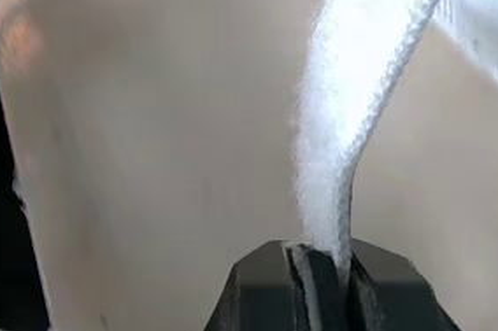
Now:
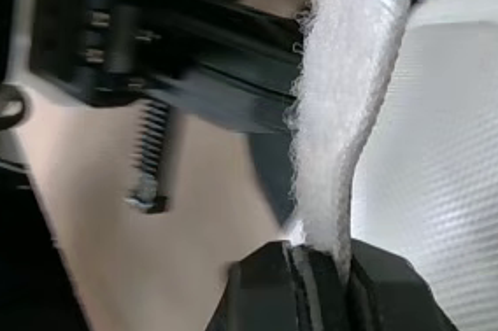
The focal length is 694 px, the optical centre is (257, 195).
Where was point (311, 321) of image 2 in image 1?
on the gripper
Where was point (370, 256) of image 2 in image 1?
on the gripper
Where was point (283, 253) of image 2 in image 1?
on the gripper
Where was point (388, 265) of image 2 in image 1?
on the gripper
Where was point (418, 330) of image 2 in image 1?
on the gripper
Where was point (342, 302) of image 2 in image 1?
on the gripper
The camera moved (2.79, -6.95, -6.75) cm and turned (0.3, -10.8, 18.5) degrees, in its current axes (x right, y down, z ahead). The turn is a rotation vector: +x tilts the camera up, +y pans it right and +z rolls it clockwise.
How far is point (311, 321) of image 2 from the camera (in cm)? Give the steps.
Same point in image 1: it moves with the camera, so can't triangulate
Depth ≈ 7.0 cm
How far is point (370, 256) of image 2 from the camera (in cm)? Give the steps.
Same point in image 1: it moves with the camera, so can't triangulate
Depth ≈ 8.0 cm
